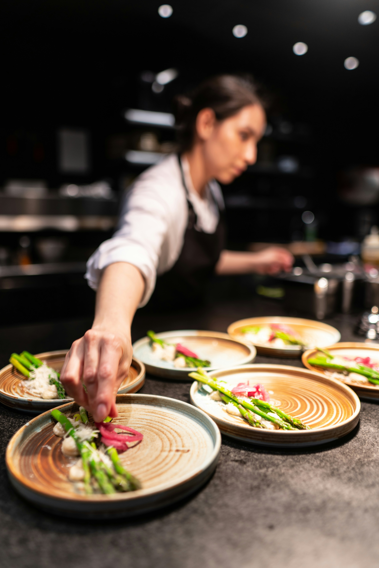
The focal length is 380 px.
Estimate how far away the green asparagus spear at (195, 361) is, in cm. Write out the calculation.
Edge pixels: (184, 358), (210, 363)
Actual span ≈ 7.4 cm
Apparent span = √((210 − 184)² + (363 − 358)²) = 26 px
Distance = focal length × actual span ÷ apparent span = 380 × 7.4 ÷ 26 = 108.2 cm
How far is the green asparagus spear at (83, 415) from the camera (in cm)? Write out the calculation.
Edge pixels: (81, 406), (85, 424)
Actual span ≈ 3.4 cm
Apparent span = √((85 − 81)² + (424 − 406)²) = 18 px
Distance = focal length × actual span ÷ apparent span = 380 × 3.4 ÷ 18 = 71.8 cm
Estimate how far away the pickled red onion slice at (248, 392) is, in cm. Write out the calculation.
Edge pixels: (231, 389), (269, 396)
Actual span ≈ 8.4 cm
Apparent span = √((269 − 231)² + (396 − 389)²) = 39 px
Distance = focal length × actual span ÷ apparent span = 380 × 8.4 ÷ 39 = 81.8 cm
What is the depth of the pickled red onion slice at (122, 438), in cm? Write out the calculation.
Edge pixels: (95, 425), (143, 437)
Actual span ≈ 8.6 cm
Apparent span = √((143 − 95)² + (437 − 425)²) = 49 px
Distance = focal length × actual span ÷ apparent span = 380 × 8.6 ÷ 49 = 66.7 cm
